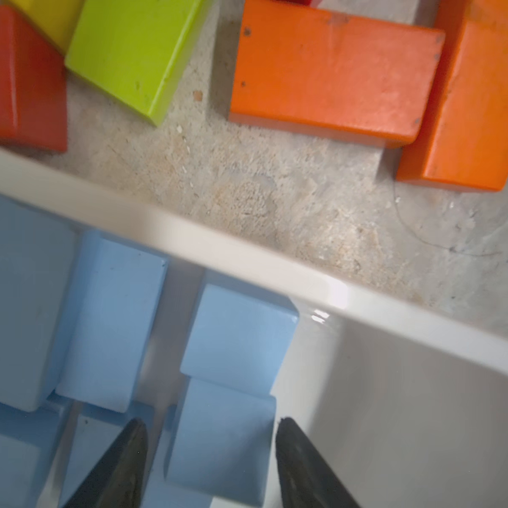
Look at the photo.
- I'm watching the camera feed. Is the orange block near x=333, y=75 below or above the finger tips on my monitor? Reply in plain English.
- The orange block near x=333, y=75 appears above the finger tips in the picture.
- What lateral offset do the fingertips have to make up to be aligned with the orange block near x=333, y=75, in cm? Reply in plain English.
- Compared with the fingertips, the orange block near x=333, y=75 sits off to the side by 3.7 cm to the right.
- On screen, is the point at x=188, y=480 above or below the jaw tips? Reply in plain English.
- The point at x=188, y=480 appears below the jaw tips in the picture.
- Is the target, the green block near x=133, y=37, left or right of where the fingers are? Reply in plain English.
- Relative to the end effector, the green block near x=133, y=37 falls on the left.
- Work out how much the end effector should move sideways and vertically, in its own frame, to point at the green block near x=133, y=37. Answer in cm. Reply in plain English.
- To center the green block near x=133, y=37 on the tool axis, the gripper moves 2.4 cm to the left and 10.7 cm up.
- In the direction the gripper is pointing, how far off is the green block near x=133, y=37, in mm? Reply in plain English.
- The gripper's remaining advance to be level with the green block near x=133, y=37 is 43 mm.
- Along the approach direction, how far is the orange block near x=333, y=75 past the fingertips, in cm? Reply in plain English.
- The fingertips would come level with the orange block near x=333, y=75 after a forward move of 3.9 cm.
